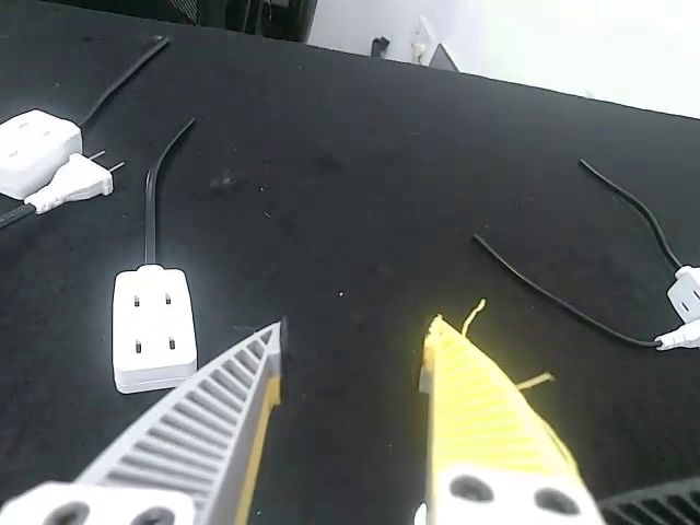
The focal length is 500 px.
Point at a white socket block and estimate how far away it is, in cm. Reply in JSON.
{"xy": [154, 343], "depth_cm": 18.8}
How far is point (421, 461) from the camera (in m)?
0.215
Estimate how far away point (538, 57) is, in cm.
89.1
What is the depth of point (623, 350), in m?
0.290
